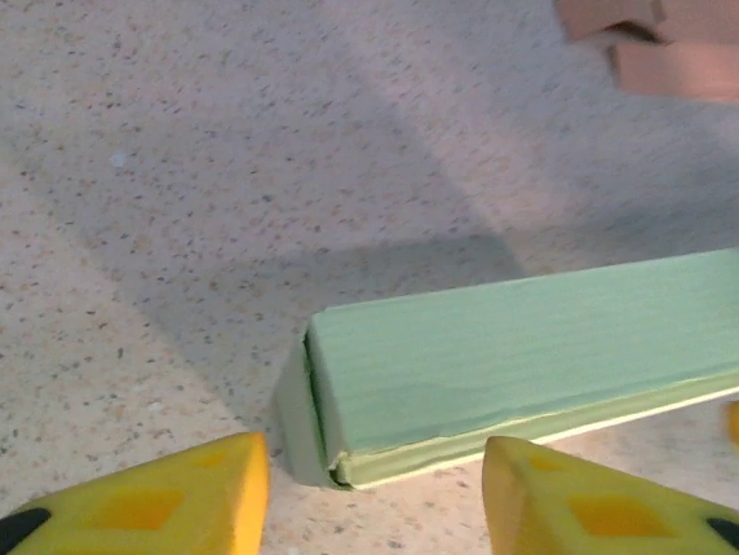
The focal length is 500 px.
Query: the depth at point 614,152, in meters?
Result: roughly 0.311 m
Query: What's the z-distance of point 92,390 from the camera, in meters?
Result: roughly 0.201 m
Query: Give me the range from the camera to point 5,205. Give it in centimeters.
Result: roughly 22.1 cm
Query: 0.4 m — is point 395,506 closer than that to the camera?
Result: yes
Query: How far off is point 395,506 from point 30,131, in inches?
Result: roughly 9.4 in
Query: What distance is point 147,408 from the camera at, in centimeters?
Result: roughly 20.3 cm
